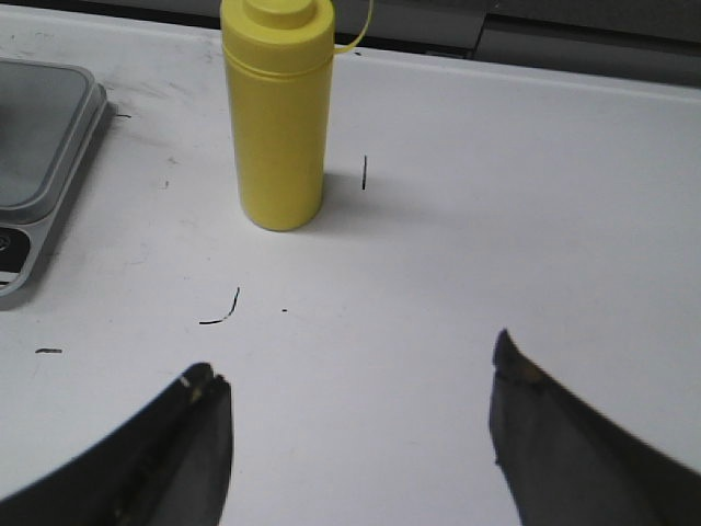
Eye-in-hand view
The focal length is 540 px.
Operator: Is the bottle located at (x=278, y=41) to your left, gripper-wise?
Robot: yep
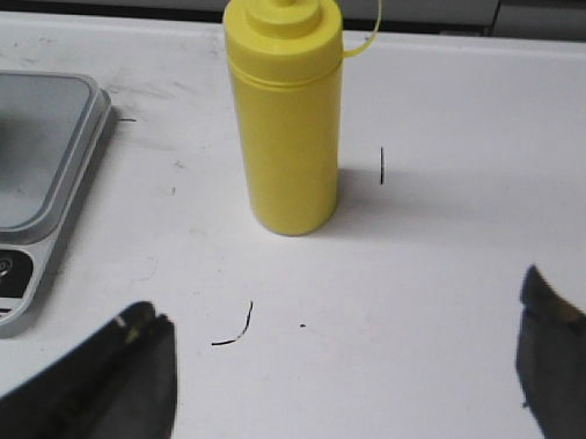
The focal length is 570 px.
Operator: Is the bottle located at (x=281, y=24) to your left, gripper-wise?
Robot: yep
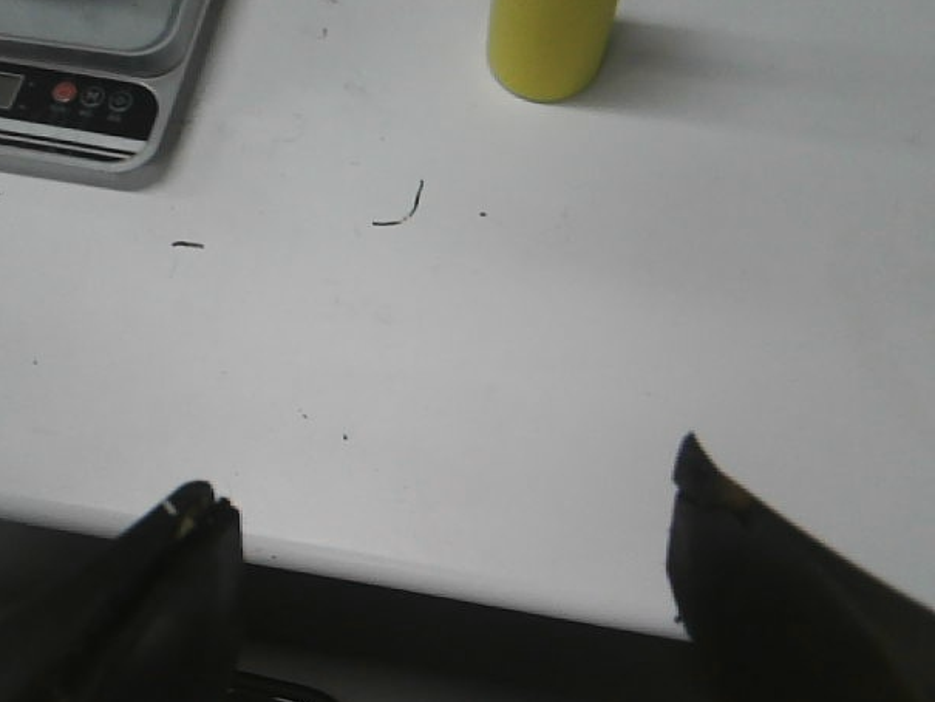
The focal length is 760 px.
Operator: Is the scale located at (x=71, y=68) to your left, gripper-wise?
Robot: yep
